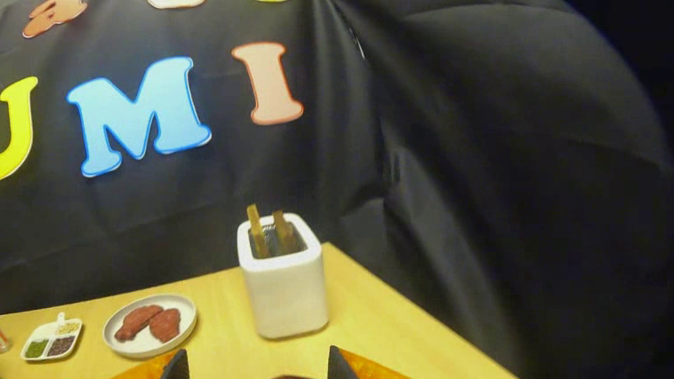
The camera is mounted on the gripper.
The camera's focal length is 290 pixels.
* **measured depth of the spot at pixel (374, 329) (millimetres):** 401
* **the spot at pixel (180, 339) distance from viewpoint (millimetres):** 363
* **the spot at pixel (56, 281) z-depth (millimetres):** 473
* **dist the spot at pixel (224, 196) to the spot at pixel (120, 159) (millimetres):** 325
* **far object the spot at pixel (46, 376) vs the spot at pixel (120, 159):** spot at pixel (120, 159)
* **estimated depth of the spot at pixel (102, 248) (millimetres):** 570
* **range the spot at pixel (374, 329) to the spot at pixel (46, 376) (millimetres):** 626
* **the spot at pixel (224, 196) depth (millimetres):** 765
